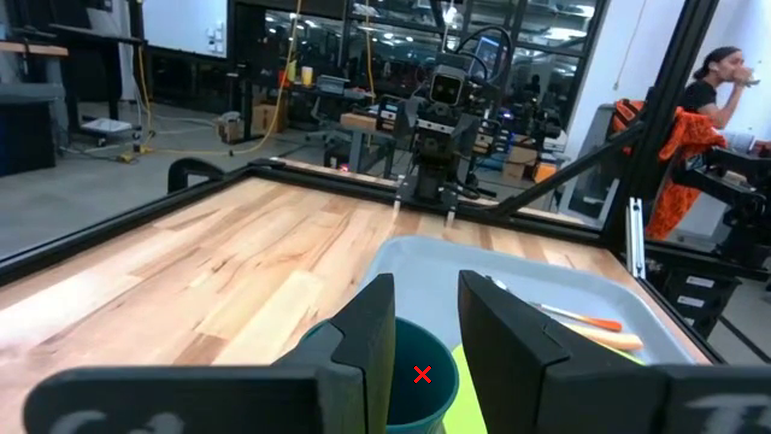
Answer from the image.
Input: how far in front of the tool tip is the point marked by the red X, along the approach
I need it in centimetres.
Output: About 8.2 centimetres.
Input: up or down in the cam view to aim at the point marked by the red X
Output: Down.
